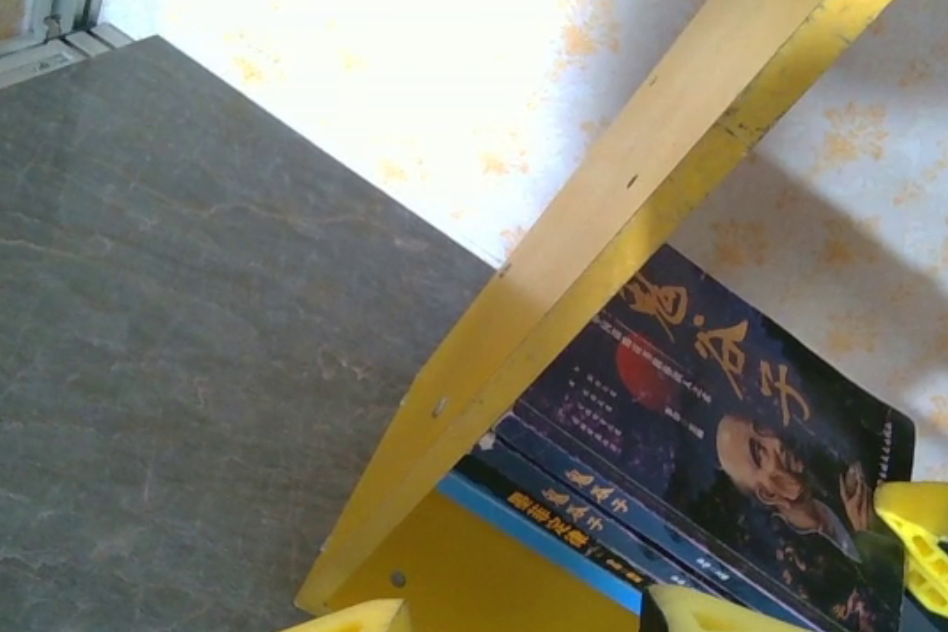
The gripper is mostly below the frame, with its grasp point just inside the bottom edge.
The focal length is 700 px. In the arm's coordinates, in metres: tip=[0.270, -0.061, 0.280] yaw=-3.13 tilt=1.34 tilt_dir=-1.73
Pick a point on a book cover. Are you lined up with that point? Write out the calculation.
Book cover: pixel (683, 393)
Going straight down, the gripper lands: below the image
Offset right in the image ~ 0.127 m
Offset up in the image ~ 0.175 m
Image right, in the arm's axes = (cos(yaw), sin(yaw)) = (cos(-3.13), sin(-3.13)) = (-1.000, -0.012)
Image up, in the arm's axes = (-sin(yaw), cos(yaw)) = (0.012, -1.000)
Move = offset right * image right + offset up * image up = 0.127 * (-1.000, -0.012) + 0.175 * (0.012, -1.000) = (-0.125, -0.177) m
Goal = tip + move = (0.270, -0.061) + (-0.125, -0.177) = (0.145, -0.238) m
Distance to move = sqrt((-0.125)**2 + (-0.177)**2) = 0.217 m
Lined up (within 0.02 m)? 0.217 >= 0.02, so no
